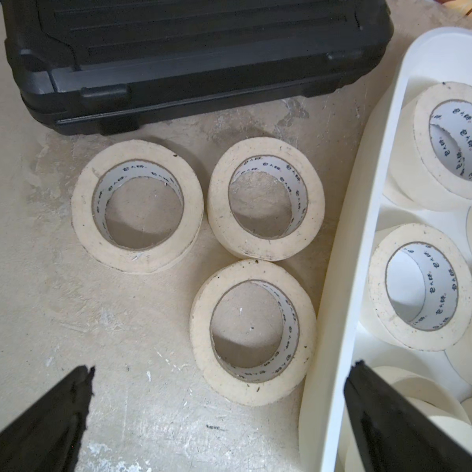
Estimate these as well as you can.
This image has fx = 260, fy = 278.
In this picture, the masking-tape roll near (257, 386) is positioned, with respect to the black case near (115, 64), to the right.
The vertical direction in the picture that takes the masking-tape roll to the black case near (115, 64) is up.
